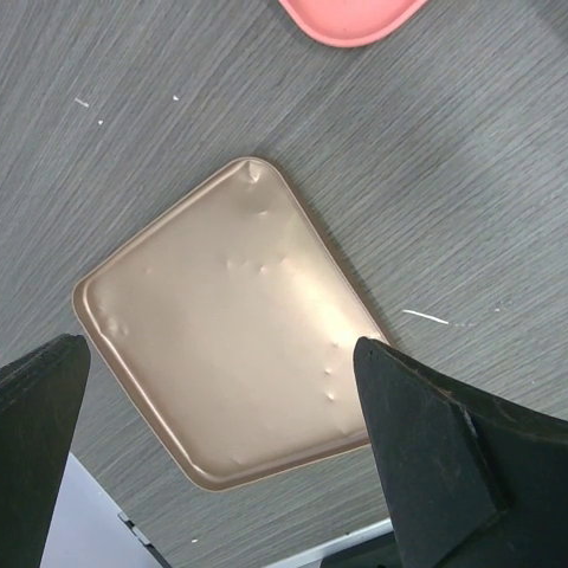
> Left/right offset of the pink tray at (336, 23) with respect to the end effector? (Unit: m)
Right by 0.055 m
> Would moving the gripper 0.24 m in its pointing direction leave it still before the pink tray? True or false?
False
